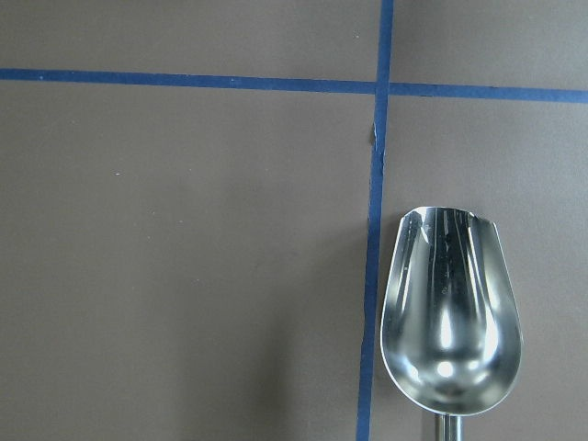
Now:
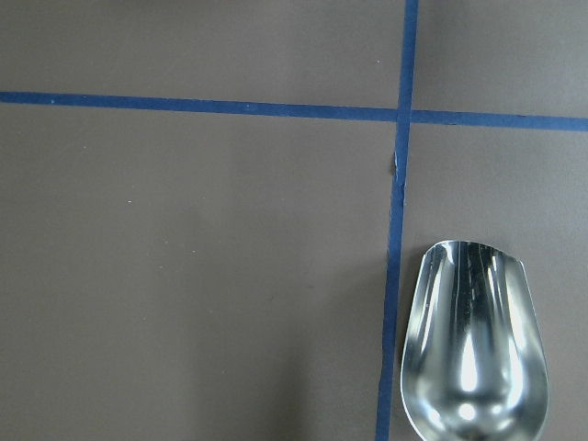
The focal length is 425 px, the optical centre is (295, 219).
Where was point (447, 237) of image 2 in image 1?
[425, 203]
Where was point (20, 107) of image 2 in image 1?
[9, 84]
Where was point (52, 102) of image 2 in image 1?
[41, 78]
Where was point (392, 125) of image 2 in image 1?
[371, 97]
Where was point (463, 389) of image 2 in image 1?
[441, 347]
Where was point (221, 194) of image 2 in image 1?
[207, 165]
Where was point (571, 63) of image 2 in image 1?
[540, 38]
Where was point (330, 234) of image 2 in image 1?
[313, 203]
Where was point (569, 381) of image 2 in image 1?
[542, 340]
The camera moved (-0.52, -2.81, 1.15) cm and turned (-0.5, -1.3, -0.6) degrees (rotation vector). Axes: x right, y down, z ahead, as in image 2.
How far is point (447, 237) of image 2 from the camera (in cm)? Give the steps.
Same point in image 1: (425, 203)
Lens distortion: small
With the camera's turn undone = (425, 203) rotated by (0.5, 1.3, 0.6) degrees = (436, 201)
Parallax in y = 201 - 237 = -36 px
Pixels from centre = 201 - 219 = -18 px
Depth = (focal length · move down - pixels from centre · move ahead) / parallax = (425 · (-2.81) - (-18) · 1.15) / (-36) = (-1194.25 - (-20.7)) / (-36) = -1173.55 / (-36) = 32.6 cm
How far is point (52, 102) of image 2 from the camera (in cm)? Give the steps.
Same point in image 1: (41, 78)
Lens distortion: small
With the camera's turn undone = (41, 78) rotated by (0.5, 1.3, 0.6) degrees = (55, 73)
Parallax in y = 73 - 102 = -29 px
Pixels from centre = 73 - 219 = -146 px
Depth = (focal length · move down - pixels from centre · move ahead) / parallax = (425 · (-2.81) - (-146) · 1.15) / (-29) = (-1194.25 - (-167.9)) / (-29) = -1026.35 / (-29) = 35.4 cm
